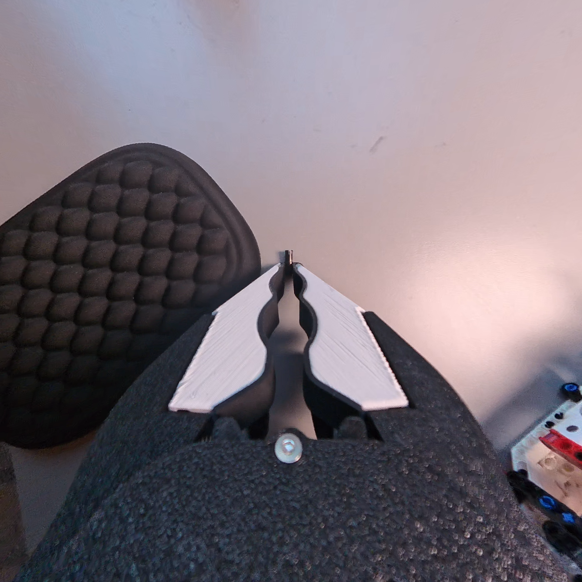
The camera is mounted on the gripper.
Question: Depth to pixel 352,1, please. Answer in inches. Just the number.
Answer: 6.6

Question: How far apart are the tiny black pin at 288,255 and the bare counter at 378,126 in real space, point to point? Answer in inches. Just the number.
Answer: 4.2

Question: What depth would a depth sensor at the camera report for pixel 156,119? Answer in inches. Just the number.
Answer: 6.4

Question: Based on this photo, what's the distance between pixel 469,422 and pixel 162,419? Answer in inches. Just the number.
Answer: 3.0

